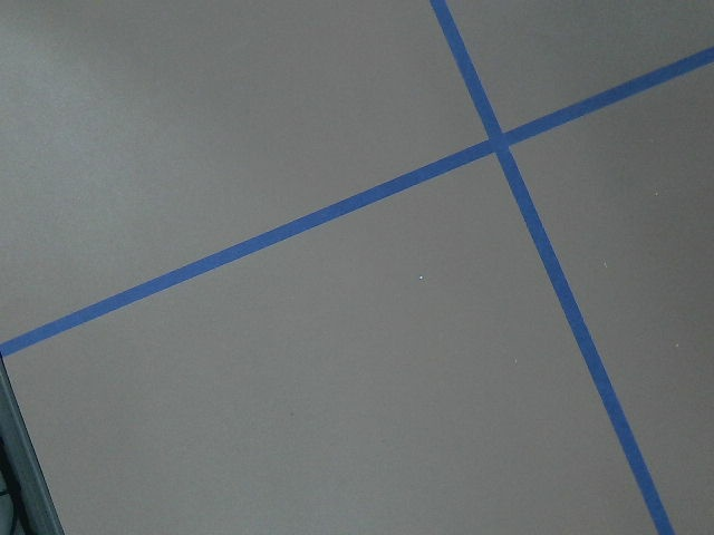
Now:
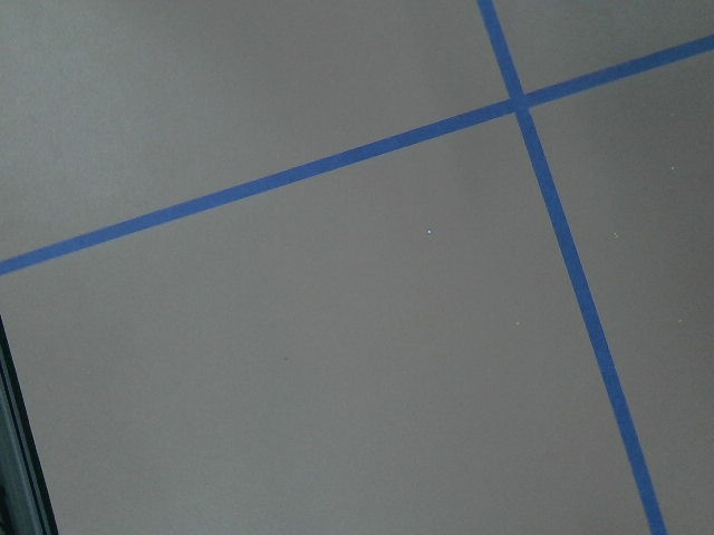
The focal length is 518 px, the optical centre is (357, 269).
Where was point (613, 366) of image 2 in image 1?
[614, 394]
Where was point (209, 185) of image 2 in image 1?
[202, 249]
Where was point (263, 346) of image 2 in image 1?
[269, 402]
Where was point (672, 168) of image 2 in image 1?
[656, 194]
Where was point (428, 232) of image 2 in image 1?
[420, 277]
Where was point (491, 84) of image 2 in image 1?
[469, 126]
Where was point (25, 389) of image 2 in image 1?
[43, 462]
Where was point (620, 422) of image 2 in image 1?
[627, 450]
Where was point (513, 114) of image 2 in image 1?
[494, 153]
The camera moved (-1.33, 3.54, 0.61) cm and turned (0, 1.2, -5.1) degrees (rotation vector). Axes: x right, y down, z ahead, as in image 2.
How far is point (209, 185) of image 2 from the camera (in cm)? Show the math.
Match in image 1: (202, 249)
Lens distortion: small
With the camera's turn undone = (202, 249) rotated by (0, -1.2, 5.1) degrees = (193, 235)
Disparity in y = 235 − 185 = 50 px
Pixels from centre = 235 − 269 = -34 px
Depth = (focal length × move down − pixels from centre × move ahead) / disparity = (518 × 3.54 − (-34) × 0.61) / 50 = (1833.72 − (-20.74)) / 50 = 1854.46 / 50 = 37.1 cm
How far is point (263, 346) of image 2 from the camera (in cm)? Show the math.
Match in image 1: (269, 402)
Lens distortion: small
With the camera's turn undone = (269, 402) rotated by (0, -1.2, 5.1) degrees = (246, 394)
Disparity in y = 394 − 346 = 48 px
Pixels from centre = 394 − 269 = 125 px
Depth = (focal length × move down − pixels from centre × move ahead) / disparity = (518 × 3.54 − 125 × 0.61) / 48 = (1833.72 − 76.25) / 48 = 1757.47 / 48 = 36.6 cm
